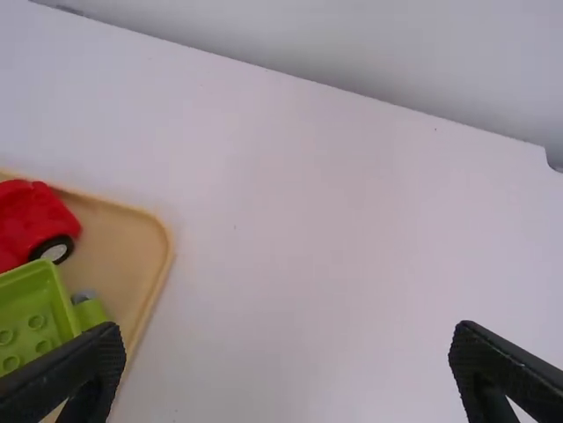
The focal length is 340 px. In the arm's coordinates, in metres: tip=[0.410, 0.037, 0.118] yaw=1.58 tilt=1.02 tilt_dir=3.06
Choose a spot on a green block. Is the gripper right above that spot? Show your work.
Green block: pixel (31, 322)
Spot straight below the gripper: (257, 390)
Offset right in the image ≈ -0.137 m
Offset up in the image ≈ 0.031 m
Image right, in the arm's axes = (cos(yaw), sin(yaw)) = (cos(1.58), sin(1.58)) = (-0.009, 1.000)
Image up, in the arm's axes = (-sin(yaw), cos(yaw)) = (-1.000, -0.009)
Move = offset right * image right + offset up * image up = -0.137 * (-0.009, 1.000) + 0.031 * (-1.000, -0.009) = (-0.030, -0.137) m
Goal = tip + move = (0.410, 0.037) + (-0.030, -0.137) = (0.380, -0.100) m
Distance to move = sqrt((-0.030)^2 + (-0.137)^2) = 0.140 m
Lined up (within 0.02 m)? 0.140 >= 0.02, so no
